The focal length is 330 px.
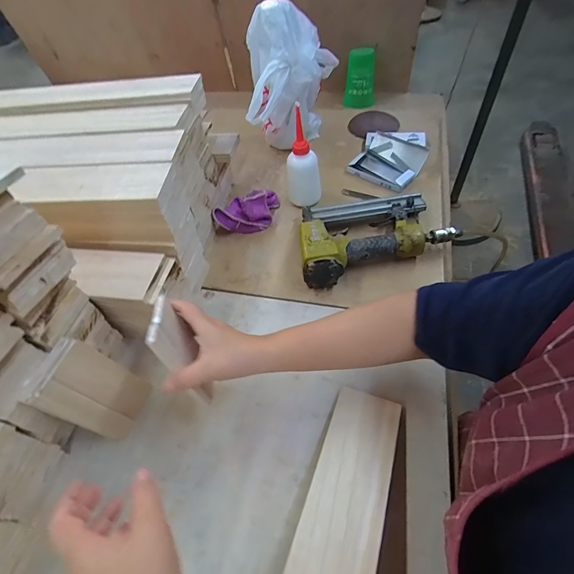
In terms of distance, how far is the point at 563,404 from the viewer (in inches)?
8.29

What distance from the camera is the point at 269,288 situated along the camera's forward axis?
0.541 metres

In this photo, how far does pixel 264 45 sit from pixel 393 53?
1.386ft

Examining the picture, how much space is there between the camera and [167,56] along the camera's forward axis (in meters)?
1.015

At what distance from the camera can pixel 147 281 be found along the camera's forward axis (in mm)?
426

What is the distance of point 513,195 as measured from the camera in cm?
152.0

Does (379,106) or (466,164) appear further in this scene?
(466,164)

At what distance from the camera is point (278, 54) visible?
0.589 metres

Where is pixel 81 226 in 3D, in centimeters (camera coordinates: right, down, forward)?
(-27.7, -8.2, 45.1)

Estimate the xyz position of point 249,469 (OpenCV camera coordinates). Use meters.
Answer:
(-0.044, 0.214, 0.391)

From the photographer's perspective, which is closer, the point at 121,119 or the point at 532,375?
the point at 532,375

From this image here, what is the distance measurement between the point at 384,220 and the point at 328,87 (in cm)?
60.6

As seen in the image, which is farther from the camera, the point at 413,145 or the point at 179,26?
the point at 179,26

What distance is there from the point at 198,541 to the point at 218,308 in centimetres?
29.0

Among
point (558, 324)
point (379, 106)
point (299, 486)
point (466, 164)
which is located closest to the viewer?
point (558, 324)

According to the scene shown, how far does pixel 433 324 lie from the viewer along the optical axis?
322 millimetres

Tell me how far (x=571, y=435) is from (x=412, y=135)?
63.8 cm

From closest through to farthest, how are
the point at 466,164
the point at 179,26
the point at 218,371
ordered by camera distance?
the point at 218,371, the point at 179,26, the point at 466,164

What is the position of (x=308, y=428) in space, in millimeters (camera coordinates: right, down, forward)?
(26, 174, 411)

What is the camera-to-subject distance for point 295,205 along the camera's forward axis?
64.9cm

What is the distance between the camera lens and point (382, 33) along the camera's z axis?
800 mm

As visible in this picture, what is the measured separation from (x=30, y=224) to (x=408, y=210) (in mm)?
519

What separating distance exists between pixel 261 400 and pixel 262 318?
128 millimetres
